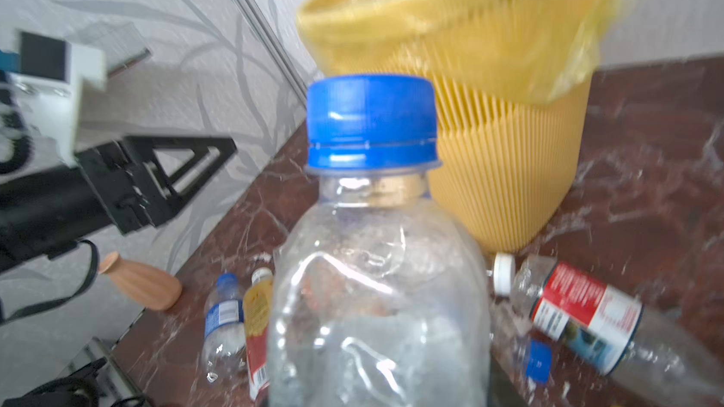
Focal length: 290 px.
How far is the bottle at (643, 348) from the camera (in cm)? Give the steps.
Real size: about 6.1 cm
Opposite edges: (620, 384), (664, 316)
Apparent size = sqrt((664 - 620)^2 + (384 - 316)^2) = 81 px
Distance = focal length * real size / apparent size = 290 * 6.1 / 81 = 21.8 cm
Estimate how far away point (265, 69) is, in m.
0.84
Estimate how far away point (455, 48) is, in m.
0.18
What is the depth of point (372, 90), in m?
0.07
